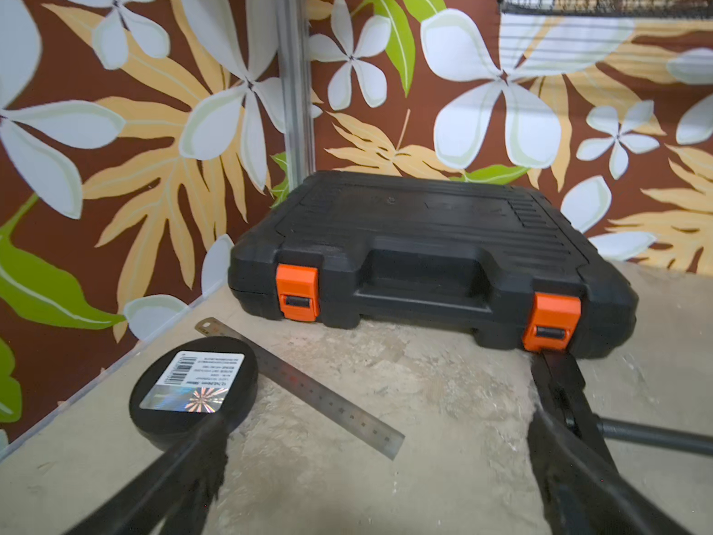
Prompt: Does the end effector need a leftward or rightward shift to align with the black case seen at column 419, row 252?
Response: right

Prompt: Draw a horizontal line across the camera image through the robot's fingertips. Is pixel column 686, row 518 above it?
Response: no

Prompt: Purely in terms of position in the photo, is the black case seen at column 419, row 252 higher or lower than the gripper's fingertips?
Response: higher

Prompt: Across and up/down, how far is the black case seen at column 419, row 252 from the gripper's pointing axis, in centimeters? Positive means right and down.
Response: [3.7, 4.1]

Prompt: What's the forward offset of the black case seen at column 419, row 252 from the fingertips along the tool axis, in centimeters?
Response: 20.0

